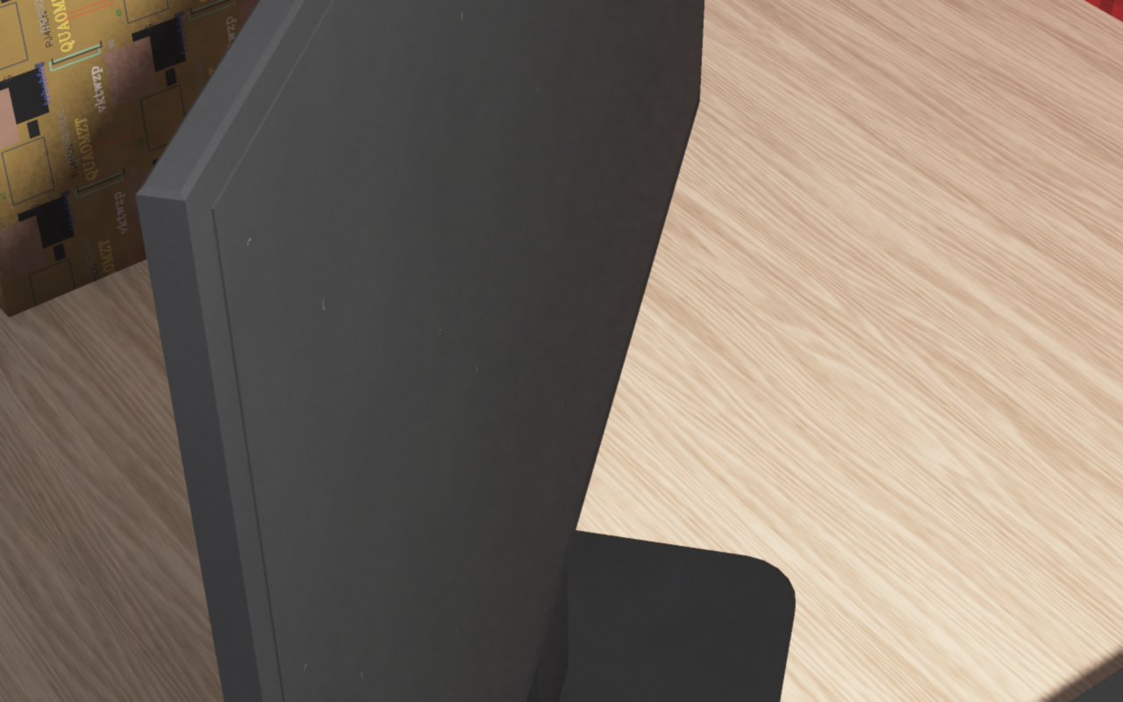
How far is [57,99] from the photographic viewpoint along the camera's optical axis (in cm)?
100.4

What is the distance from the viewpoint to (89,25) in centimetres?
99.2

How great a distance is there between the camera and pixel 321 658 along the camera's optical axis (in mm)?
422

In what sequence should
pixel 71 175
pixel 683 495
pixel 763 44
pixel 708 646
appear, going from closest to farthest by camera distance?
pixel 708 646, pixel 683 495, pixel 71 175, pixel 763 44

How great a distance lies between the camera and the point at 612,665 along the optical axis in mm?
862

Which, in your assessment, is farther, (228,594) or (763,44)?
(763,44)

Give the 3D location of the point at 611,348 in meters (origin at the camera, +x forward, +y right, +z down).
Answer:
(0.792, 0.020, -0.001)

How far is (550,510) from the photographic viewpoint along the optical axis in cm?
69.4

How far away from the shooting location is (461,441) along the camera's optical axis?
1.746 ft

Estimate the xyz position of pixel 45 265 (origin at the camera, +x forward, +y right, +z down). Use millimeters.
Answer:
(1053, -269, -45)

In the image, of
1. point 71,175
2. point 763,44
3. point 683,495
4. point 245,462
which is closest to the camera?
point 245,462

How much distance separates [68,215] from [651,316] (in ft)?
1.00

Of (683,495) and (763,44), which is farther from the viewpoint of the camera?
(763,44)

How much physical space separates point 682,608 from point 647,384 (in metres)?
0.16

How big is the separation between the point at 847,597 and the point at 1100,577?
0.12 meters

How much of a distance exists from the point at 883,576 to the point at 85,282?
0.45 m

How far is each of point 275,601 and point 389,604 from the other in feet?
0.31

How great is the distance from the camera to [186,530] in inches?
36.95

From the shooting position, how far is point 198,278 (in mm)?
319

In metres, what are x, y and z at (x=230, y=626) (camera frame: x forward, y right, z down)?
(0.373, -0.061, 0.051)

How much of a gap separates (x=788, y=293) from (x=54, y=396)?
38.1 cm

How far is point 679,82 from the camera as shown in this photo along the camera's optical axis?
2.923 ft

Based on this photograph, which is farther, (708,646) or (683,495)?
(683,495)
